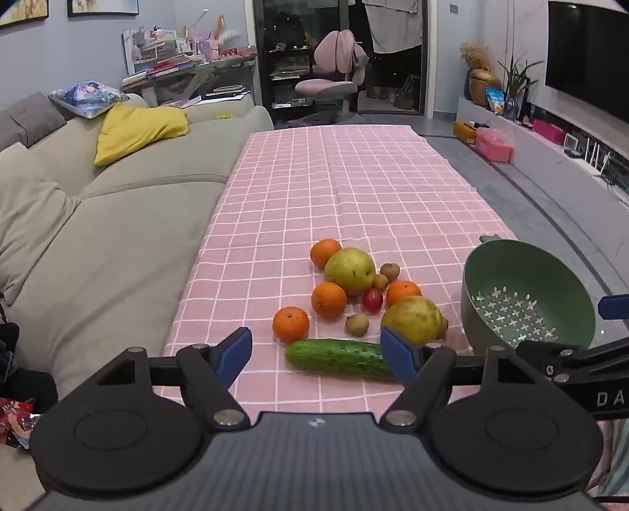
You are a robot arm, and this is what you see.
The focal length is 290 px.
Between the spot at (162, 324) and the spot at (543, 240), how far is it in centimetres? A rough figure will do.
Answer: 151
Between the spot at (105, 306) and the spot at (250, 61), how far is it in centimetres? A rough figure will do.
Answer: 254
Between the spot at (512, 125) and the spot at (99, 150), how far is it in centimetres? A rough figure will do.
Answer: 255
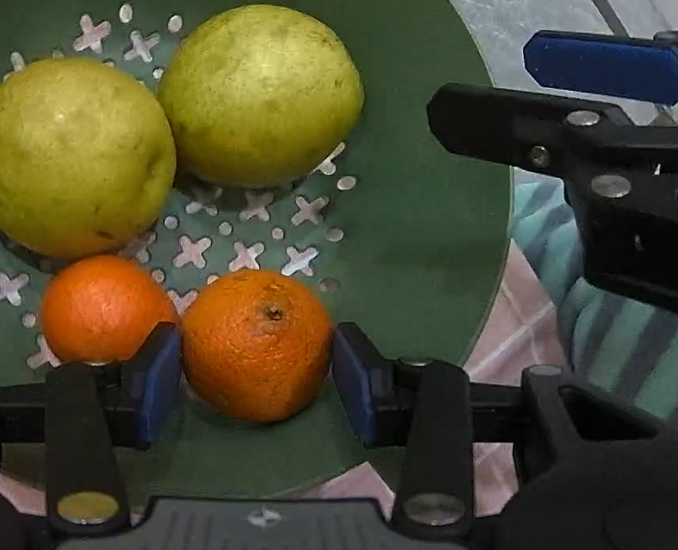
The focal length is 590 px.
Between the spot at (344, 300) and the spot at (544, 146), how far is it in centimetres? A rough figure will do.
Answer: 11
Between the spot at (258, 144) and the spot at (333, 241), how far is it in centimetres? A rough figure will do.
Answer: 6
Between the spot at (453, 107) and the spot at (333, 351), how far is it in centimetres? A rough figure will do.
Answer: 7
